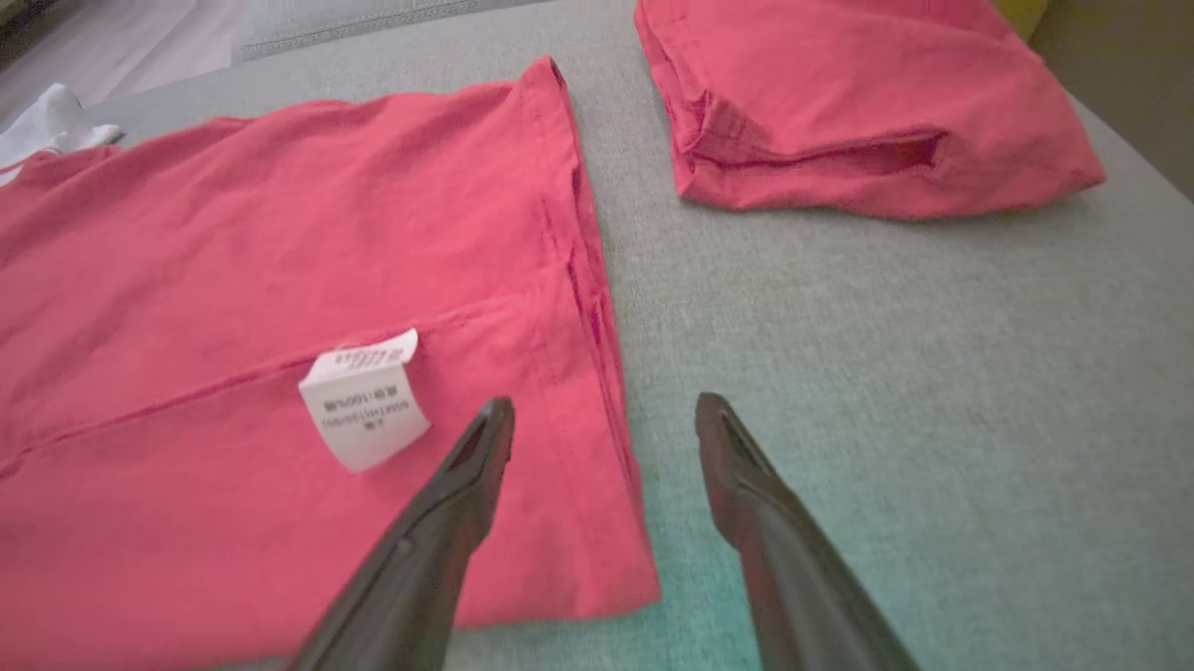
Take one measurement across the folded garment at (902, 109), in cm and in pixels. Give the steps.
Physical size ≈ 15.2 cm
Edges: (666, 109), (1074, 109)
Size in the image = 1074 - 666 = 408 px
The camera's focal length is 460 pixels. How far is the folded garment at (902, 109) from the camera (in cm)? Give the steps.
Depth = focal length × physical size / size in the image = 460 × 15.2 / 408 = 17.1 cm
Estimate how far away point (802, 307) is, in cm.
15.3
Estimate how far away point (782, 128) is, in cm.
17.1
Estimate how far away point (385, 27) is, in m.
0.441
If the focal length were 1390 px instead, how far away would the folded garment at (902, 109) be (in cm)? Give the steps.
Depth = focal length × physical size / size in the image = 1390 × 15.2 / 408 = 51.8 cm
